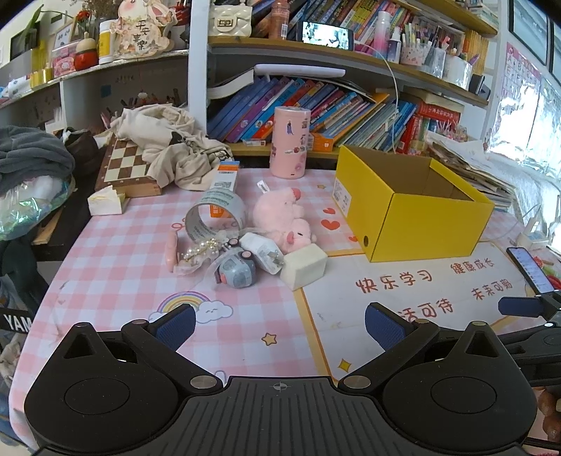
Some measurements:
* **gripper opening for the white block:** 2.6 in
* **deeper of the white block and the chessboard:** The chessboard
* **the grey tape roll distance to camera:** 13.4 in
